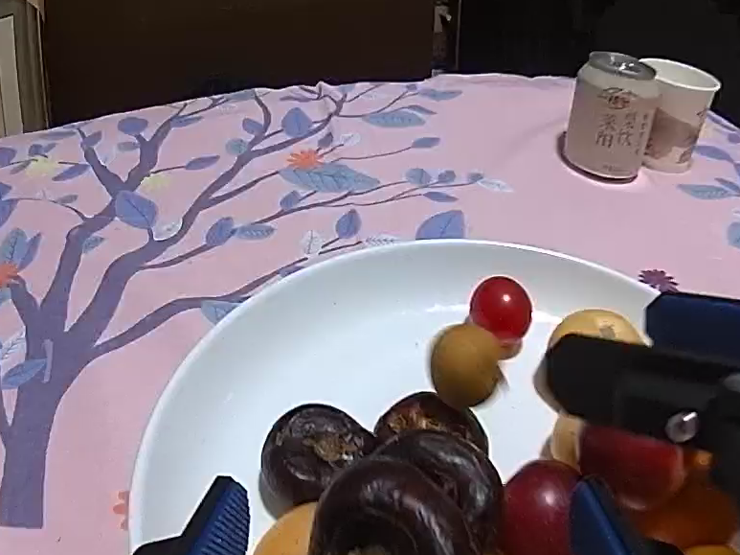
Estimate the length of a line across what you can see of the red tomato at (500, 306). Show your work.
Physical span: about 2.9 cm
Edge pixels: (475, 288), (528, 326)
Span in pixels = sqrt((528 - 475)^2 + (326 - 288)^2) = 65 px
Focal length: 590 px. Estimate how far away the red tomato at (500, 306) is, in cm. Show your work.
Distance = focal length * physical span / span in pixels = 590 * 2.9 / 65 = 26.3 cm
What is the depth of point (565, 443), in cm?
20.7
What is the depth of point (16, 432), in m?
0.22
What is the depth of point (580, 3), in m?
1.10
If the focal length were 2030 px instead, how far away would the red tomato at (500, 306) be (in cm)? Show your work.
Distance = focal length * physical span / span in pixels = 2030 * 2.9 / 65 = 90.6 cm
